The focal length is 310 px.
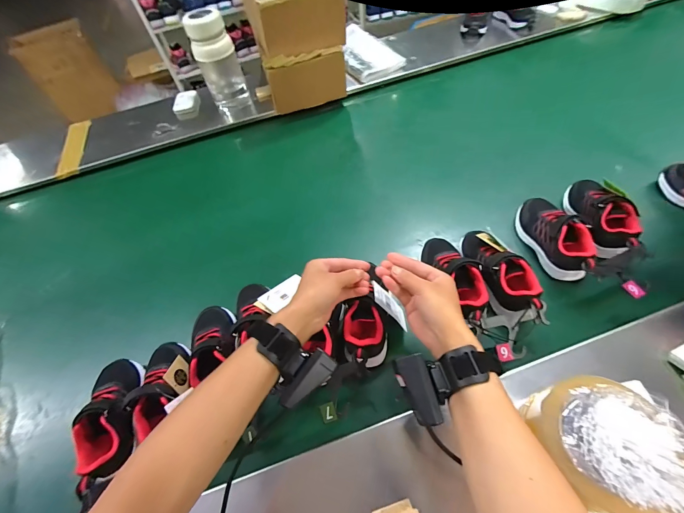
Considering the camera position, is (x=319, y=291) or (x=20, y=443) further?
(x=20, y=443)

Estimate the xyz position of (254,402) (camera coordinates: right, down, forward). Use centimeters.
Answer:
(-8.6, 14.4, 30.1)

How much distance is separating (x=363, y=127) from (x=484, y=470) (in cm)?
75.4

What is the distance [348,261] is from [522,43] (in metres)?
0.965

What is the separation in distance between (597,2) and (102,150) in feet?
4.945

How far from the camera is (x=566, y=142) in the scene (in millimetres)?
721

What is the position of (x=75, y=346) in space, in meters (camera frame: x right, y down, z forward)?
(-0.456, 0.155, 0.516)

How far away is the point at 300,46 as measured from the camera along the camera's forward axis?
2.244ft

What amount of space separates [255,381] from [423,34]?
110.6 cm

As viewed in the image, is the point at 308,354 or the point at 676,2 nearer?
the point at 308,354

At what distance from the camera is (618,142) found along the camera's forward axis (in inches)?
26.90

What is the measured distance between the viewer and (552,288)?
499 millimetres

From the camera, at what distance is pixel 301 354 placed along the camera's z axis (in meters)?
0.337

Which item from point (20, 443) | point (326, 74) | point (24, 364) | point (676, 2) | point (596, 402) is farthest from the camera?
point (676, 2)

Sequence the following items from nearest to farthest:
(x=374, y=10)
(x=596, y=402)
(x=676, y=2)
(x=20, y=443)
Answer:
(x=596, y=402) → (x=20, y=443) → (x=676, y=2) → (x=374, y=10)

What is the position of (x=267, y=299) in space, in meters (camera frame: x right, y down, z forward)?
(-0.116, 0.067, 0.476)

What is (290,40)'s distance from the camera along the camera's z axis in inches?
26.39

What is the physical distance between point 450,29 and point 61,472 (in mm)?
1374

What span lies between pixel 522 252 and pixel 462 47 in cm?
75.8

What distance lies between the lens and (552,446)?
0.269 metres

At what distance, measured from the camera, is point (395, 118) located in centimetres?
84.9

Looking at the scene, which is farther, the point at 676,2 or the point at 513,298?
the point at 676,2

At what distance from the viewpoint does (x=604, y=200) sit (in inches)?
19.60
